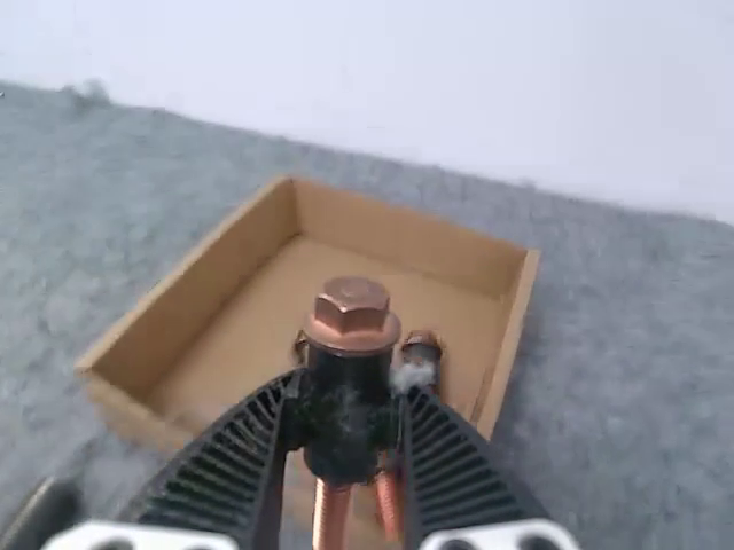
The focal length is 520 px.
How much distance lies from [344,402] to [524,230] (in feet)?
0.85

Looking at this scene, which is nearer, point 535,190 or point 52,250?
point 52,250

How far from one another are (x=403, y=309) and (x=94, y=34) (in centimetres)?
32.3

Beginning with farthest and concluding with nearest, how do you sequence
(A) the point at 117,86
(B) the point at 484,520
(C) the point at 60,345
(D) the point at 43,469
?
(A) the point at 117,86
(C) the point at 60,345
(D) the point at 43,469
(B) the point at 484,520

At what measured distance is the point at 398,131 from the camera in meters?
0.38

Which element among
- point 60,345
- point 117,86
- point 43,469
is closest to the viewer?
point 43,469

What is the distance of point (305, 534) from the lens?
7.77 inches

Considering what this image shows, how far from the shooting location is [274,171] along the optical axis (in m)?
0.37

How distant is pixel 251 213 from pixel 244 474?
199 millimetres

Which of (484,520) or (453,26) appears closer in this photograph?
(484,520)

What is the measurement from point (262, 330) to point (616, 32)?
10.23 inches

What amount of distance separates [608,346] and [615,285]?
0.05m

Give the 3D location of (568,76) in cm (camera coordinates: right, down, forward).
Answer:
(11.7, -12.3, 32.0)

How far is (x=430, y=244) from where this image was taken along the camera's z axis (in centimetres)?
28.3

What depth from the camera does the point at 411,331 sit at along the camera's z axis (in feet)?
0.81

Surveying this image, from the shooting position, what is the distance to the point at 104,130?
1.296 ft

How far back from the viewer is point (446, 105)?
1.161ft

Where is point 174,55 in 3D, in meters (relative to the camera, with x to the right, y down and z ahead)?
(-0.150, -0.163, 0.384)

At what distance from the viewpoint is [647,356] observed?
0.876 ft

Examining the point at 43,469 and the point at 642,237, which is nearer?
the point at 43,469

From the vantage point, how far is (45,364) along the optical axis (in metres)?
0.25

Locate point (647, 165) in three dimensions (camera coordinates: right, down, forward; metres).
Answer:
(0.178, -0.073, 0.344)

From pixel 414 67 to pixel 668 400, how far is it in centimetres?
24.7
